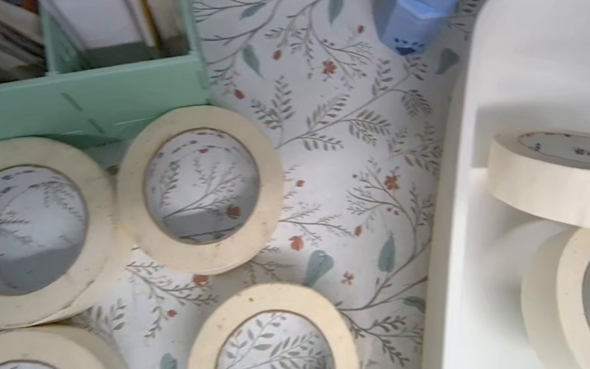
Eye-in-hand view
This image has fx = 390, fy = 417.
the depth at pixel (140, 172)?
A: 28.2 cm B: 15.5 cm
A
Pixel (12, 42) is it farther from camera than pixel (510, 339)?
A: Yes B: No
B
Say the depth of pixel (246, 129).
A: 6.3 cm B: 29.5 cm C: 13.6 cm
B
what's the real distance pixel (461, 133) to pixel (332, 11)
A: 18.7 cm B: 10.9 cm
A
